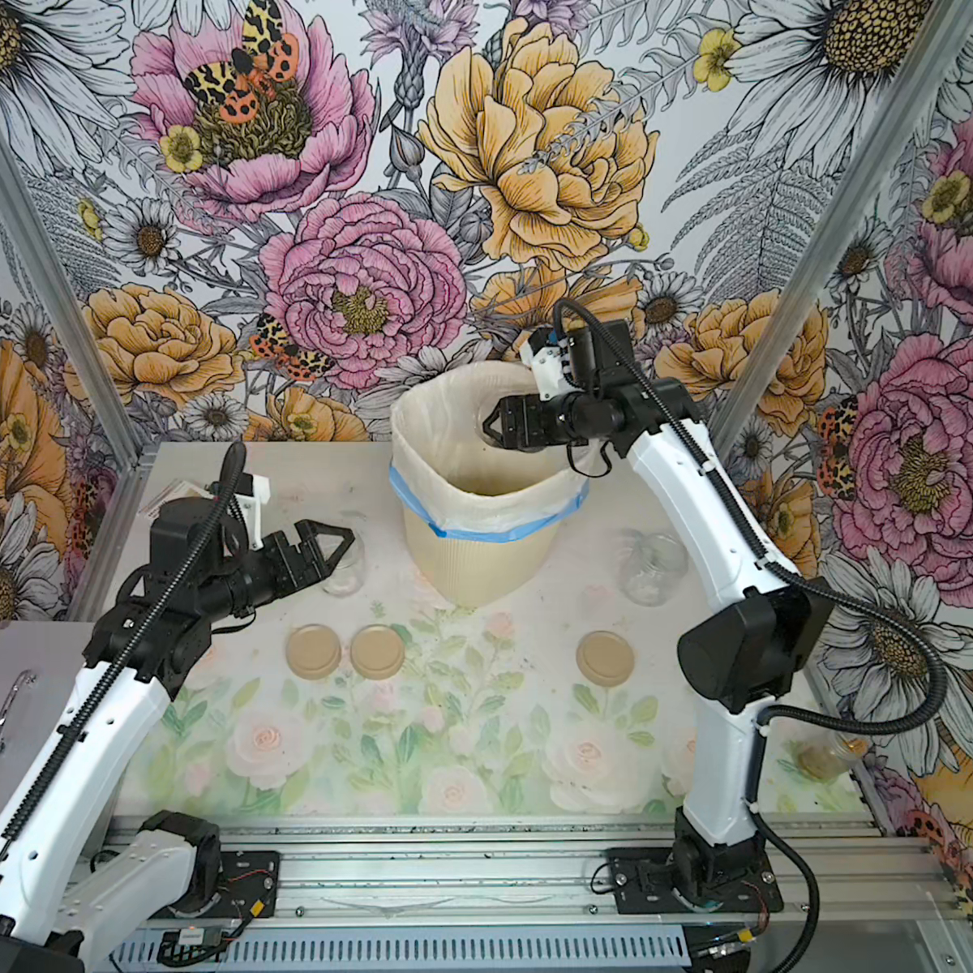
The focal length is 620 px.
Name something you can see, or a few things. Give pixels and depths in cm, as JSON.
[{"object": "beige trash bin", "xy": [477, 581], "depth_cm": 103.6}]
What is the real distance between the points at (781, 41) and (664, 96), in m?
0.139
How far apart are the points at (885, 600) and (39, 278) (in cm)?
132.2
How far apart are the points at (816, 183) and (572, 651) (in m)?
0.774
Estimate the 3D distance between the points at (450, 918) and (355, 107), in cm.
103.0
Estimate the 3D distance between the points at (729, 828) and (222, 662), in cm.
69.5
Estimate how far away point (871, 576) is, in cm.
88.0
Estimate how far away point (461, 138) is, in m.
0.848
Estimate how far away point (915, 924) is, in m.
0.734
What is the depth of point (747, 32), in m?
0.757
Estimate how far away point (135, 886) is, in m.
0.550
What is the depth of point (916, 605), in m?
0.803
